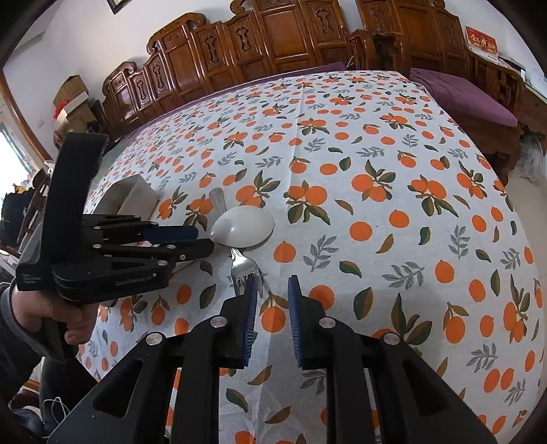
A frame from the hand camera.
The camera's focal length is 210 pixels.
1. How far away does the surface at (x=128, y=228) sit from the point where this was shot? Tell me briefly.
Maybe 0.168 meters.
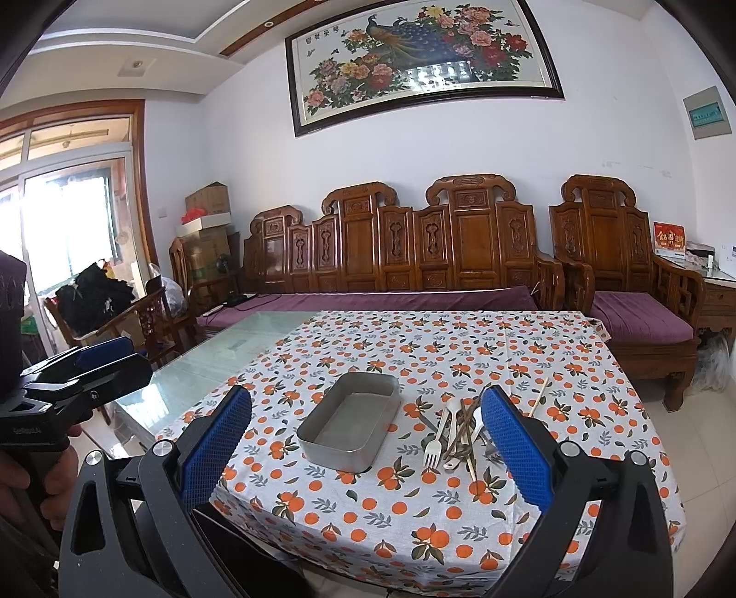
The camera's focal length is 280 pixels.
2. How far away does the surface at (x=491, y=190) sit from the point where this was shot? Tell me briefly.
Maybe 1.386 meters.
